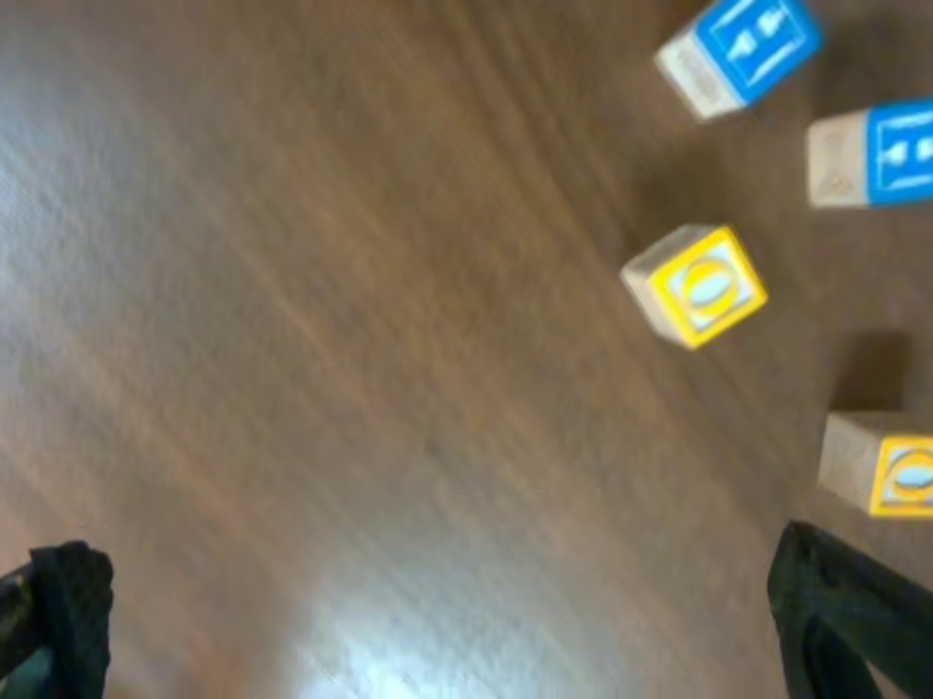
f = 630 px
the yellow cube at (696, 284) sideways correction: 92 mm to the right.
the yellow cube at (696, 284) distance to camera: 209 mm.
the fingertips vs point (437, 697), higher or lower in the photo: Higher.
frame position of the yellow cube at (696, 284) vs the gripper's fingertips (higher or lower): Higher.
